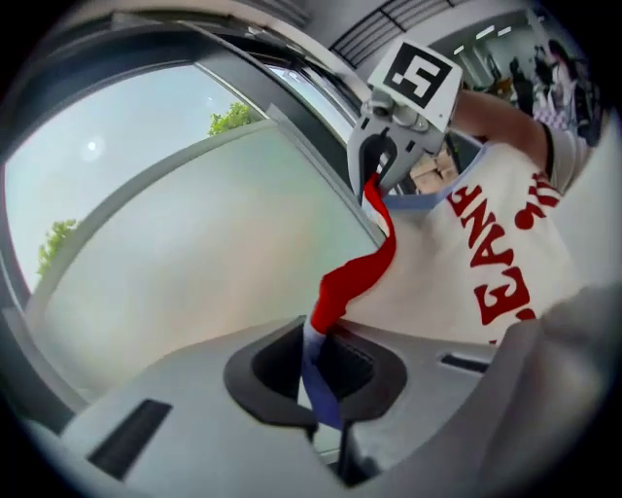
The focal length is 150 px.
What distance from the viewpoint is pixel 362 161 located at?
183 millimetres

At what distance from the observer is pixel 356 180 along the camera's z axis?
0.196m

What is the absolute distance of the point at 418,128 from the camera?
110 millimetres

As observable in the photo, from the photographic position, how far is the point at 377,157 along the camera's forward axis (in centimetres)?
18.1

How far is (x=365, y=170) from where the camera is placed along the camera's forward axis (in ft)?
0.623

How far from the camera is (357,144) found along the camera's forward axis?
172mm

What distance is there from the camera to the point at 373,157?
0.597 feet
